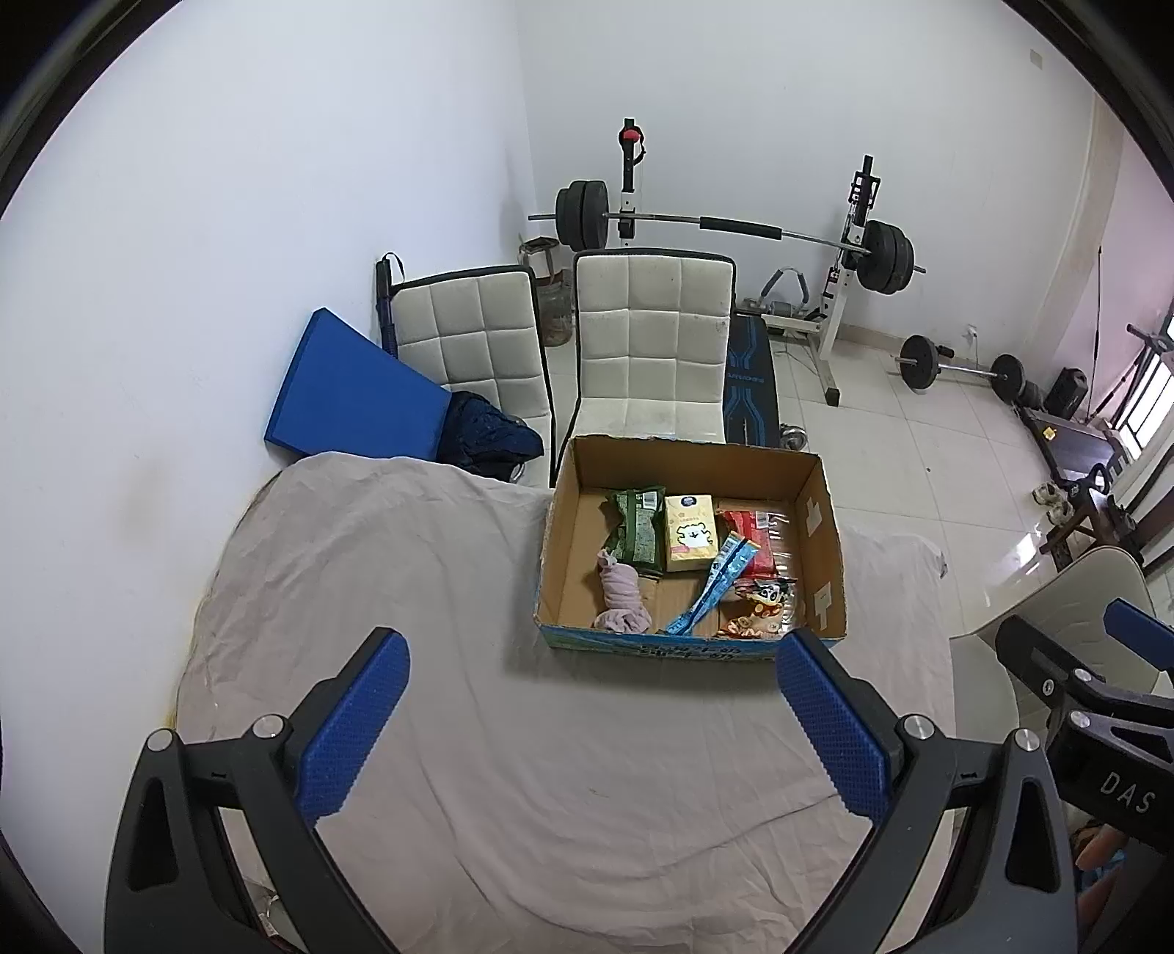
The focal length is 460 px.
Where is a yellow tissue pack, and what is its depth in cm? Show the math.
Position in the image: (689, 542)
Opposite edges: (665, 534), (715, 532)
Span in pixels = sqrt((715 - 665)^2 + (534 - 532)^2) = 50 px
True span: about 6.2 cm
Depth = focal length * true span / span in pixels = 460 * 6.2 / 50 = 57.0 cm
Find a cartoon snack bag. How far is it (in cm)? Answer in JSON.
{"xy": [759, 605], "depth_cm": 51.6}
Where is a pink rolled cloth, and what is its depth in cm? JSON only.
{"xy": [623, 602], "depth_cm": 51.3}
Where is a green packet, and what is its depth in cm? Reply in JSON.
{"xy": [637, 530], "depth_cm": 56.5}
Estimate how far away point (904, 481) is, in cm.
158.4
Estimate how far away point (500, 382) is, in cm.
129.1
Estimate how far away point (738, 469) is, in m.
0.573
